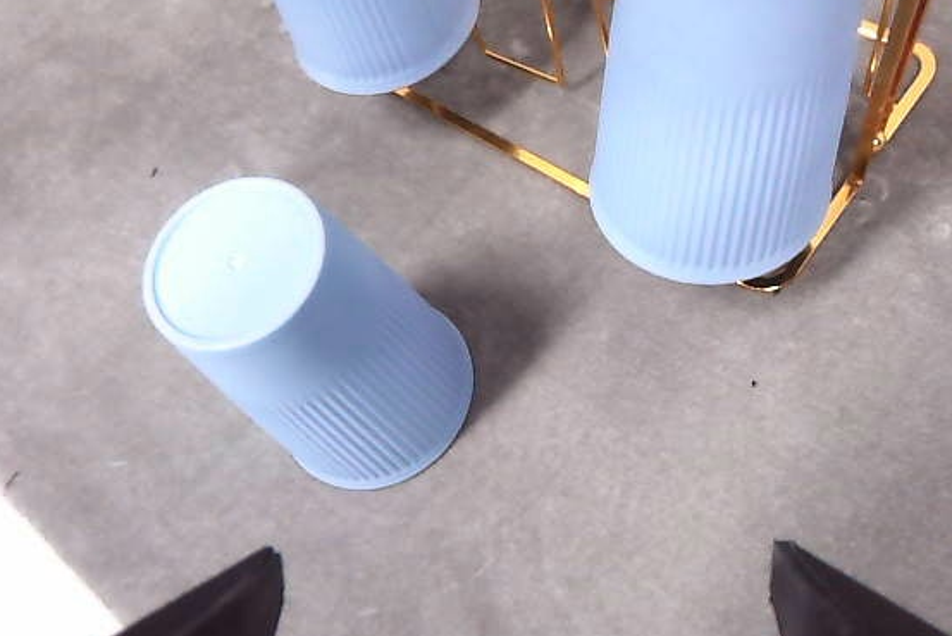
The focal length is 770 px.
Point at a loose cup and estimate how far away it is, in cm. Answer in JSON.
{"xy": [298, 326], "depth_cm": 21.6}
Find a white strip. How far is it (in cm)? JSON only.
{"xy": [14, 612], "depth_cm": 31.5}
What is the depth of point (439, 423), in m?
0.29
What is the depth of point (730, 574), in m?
0.27
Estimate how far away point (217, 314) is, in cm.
21.7
